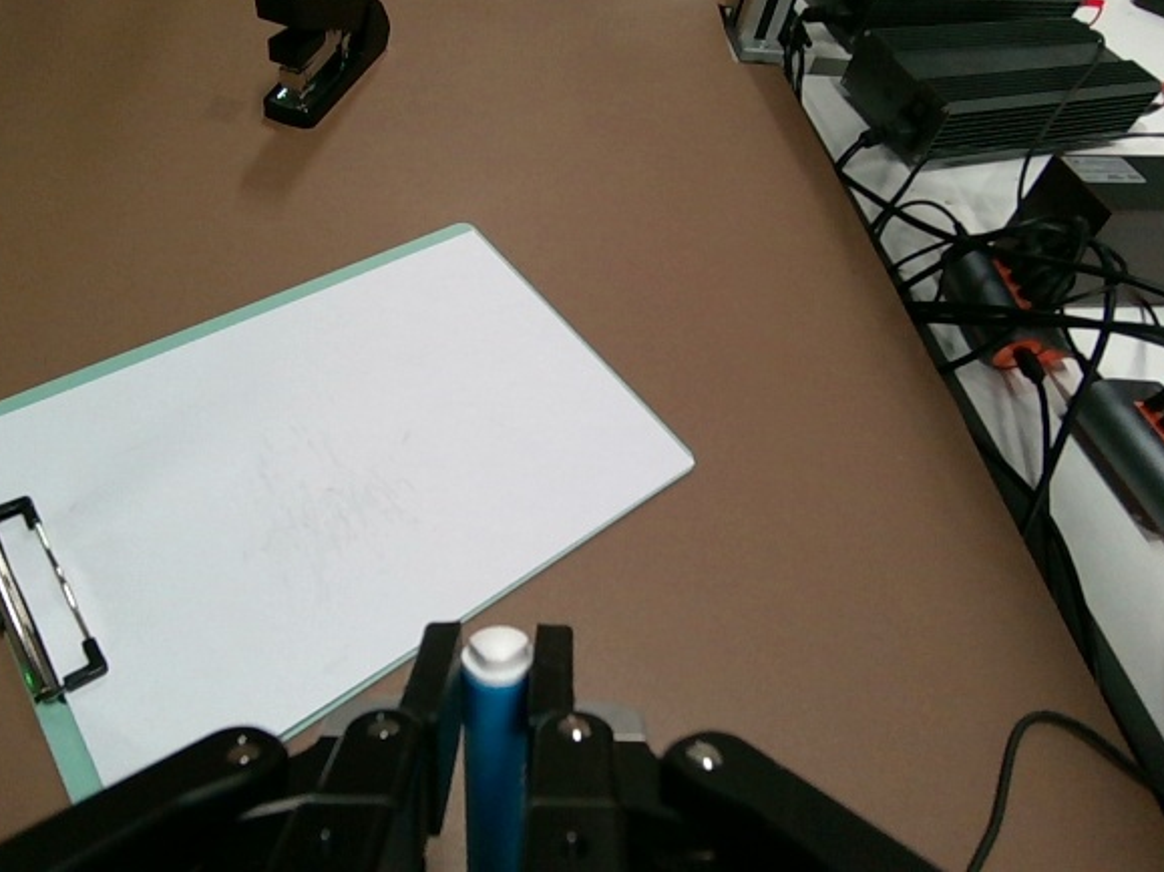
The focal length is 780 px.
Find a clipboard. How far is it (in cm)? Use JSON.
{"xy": [322, 471], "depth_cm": 38.1}
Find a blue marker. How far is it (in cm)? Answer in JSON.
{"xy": [497, 651], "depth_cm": 14.0}
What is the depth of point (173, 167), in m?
0.50
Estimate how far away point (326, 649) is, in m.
0.33
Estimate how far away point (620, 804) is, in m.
0.10
